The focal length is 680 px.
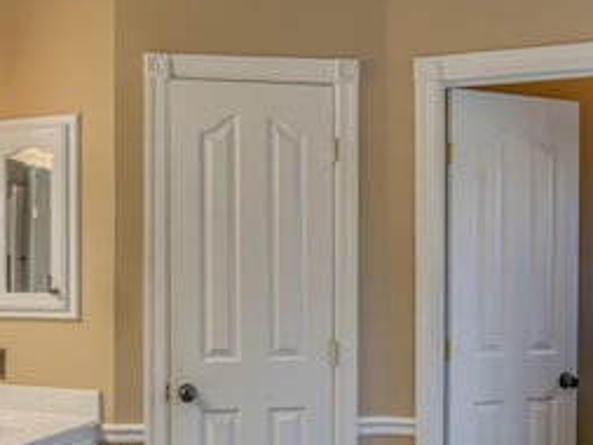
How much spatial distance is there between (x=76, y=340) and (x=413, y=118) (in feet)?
4.78

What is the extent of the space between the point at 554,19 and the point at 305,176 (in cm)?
98

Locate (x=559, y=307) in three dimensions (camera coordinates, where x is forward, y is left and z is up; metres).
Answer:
(2.72, -1.04, -0.35)

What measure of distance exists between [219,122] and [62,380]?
109 cm

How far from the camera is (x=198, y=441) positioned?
7.74ft

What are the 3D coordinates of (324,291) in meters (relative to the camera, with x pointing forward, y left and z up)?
(2.44, -0.10, -0.26)

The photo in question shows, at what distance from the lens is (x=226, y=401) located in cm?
238

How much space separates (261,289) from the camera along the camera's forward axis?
243cm

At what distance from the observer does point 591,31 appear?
2339mm

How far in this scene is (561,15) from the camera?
7.82 feet

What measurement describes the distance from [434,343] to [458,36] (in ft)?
3.57

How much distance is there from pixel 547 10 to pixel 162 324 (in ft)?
5.56

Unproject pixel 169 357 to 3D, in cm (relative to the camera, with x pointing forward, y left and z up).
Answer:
(237, 45, -48)

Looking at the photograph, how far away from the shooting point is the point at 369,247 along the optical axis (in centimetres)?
248

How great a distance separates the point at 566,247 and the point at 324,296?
1.04m

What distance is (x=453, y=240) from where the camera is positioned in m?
2.56

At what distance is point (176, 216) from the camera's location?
2410mm

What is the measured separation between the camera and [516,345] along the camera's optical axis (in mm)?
2632
